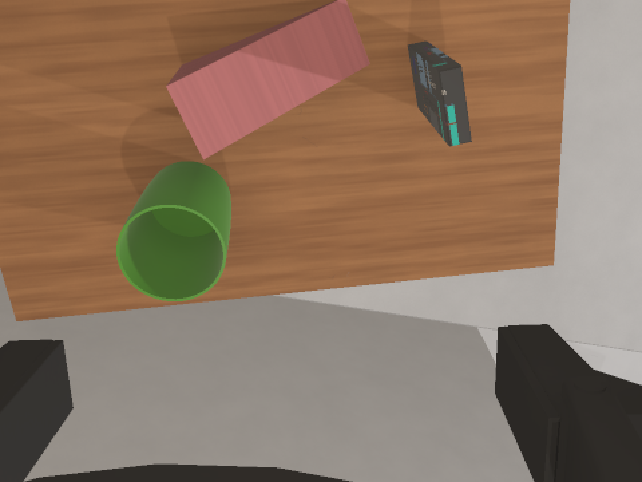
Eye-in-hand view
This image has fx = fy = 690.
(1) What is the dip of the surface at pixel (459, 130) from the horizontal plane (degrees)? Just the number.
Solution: 0
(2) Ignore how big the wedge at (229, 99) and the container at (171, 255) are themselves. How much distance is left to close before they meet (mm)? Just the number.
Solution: 21
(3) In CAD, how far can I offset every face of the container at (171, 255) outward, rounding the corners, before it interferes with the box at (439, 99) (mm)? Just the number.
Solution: 128
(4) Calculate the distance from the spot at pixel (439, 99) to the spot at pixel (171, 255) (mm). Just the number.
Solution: 190
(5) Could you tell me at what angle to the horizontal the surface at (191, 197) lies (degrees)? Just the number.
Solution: 90
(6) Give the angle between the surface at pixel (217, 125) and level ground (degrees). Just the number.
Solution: 32
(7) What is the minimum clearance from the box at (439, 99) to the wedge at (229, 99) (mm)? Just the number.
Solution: 24
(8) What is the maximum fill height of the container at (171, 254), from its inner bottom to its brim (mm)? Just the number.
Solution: 81
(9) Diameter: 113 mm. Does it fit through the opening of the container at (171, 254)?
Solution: No
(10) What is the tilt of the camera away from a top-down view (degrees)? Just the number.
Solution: 24
